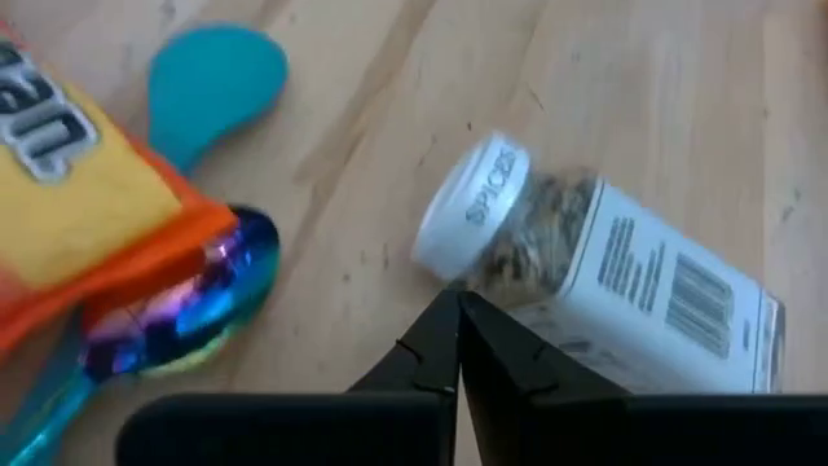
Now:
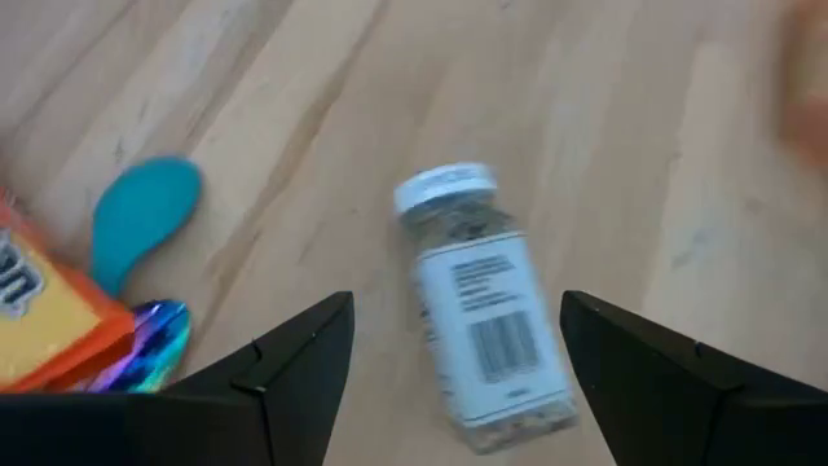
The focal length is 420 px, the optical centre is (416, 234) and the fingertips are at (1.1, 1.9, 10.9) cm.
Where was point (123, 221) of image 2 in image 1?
[192, 87]
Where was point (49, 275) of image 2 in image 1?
[104, 126]
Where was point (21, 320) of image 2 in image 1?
[56, 187]
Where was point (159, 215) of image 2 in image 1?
[240, 91]
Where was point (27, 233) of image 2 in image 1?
[51, 76]
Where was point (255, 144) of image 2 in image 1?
[348, 32]
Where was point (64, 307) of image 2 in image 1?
[131, 175]
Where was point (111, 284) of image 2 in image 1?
[178, 166]
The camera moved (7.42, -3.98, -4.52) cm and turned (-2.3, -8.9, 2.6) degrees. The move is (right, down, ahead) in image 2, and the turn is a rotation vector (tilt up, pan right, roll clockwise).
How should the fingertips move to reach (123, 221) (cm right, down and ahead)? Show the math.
Same point in image 1: (192, 87)
Lens distortion: small
Corrected for the turn = (192, 87) rotated by (2.3, 8.9, -2.6) degrees = (261, 87)
Disparity in x = 261 − 123 = 138 px
Pixels from centre = 261 − 416 = -155 px
Depth = (focal length × move right − pixels from centre × move ahead) ÷ disparity = (420 × 7.42 − (-155) × (-4.52)) ÷ 138 = (3116.4 − 700.6) ÷ 138 = 2415.8 ÷ 138 = 17.5 cm
Right of the camera ≈ -12.4 cm
Down from the camera ≈ -0.5 cm
From the fingertips = (right, down, depth) − fingertips = (-12.4, -0.5, 17.5) − (1.1, 1.9, 10.9) = (-13.5, -2.4, 6.6) cm
Is that point where the fingertips would close? no
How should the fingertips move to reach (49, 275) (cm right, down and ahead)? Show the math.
Same point in image 1: (104, 126)
Lens distortion: small
Corrected for the turn = (104, 126) rotated by (2.3, 8.9, -2.6) degrees = (189, 131)
Disparity in y = 131 − 275 = -144 px
Pixels from centre = 131 − 234 = -103 px
Depth = (focal length × move down − pixels from centre × move ahead) ÷ disparity = (420 × (-3.98) − (-103) × (-4.52)) ÷ (-144) = (-1671.6 − 465.56) ÷ (-144) = -2137.16 ÷ (-144) = 14.8 cm
Right of the camera ≈ -13.1 cm
Down from the camera ≈ 1.5 cm
From the fingertips = (right, down, depth) − fingertips = (-13.1, 1.5, 14.8) − (1.1, 1.9, 10.9) = (-14.2, -0.4, 3.9) cm
Is that point where the fingertips would close? no
